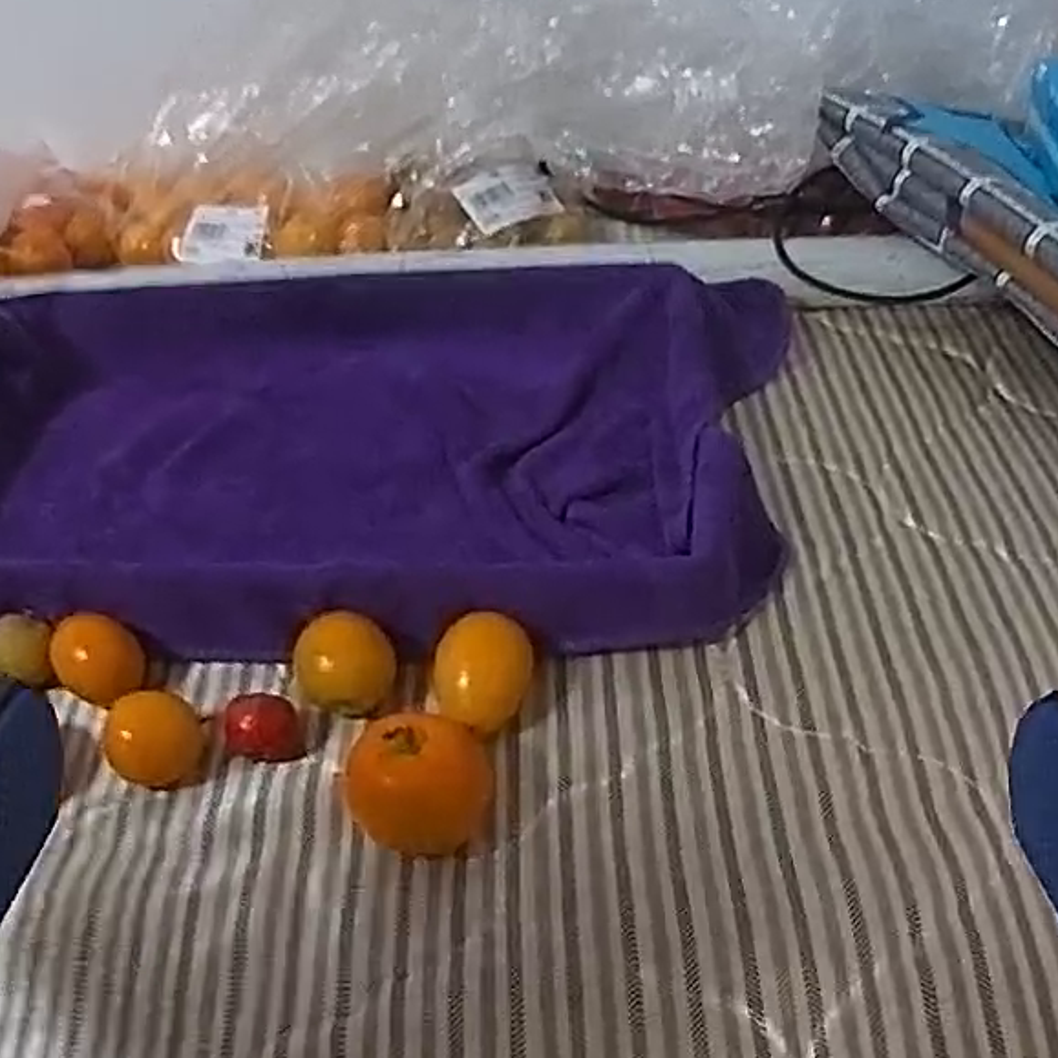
Input: To separate the red fruit near column 262, row 726 from the biggest orange near column 423, row 781 by inserting the gripper between them, on which side of the biggest orange near column 423, row 781 does it enter in the image, right or left?
Output: left
Input: If a cloth were dragged sideways across the view toward the right, which would be the final one it met, the biggest orange near column 423, row 781 or the red fruit near column 262, row 726?
Output: the biggest orange
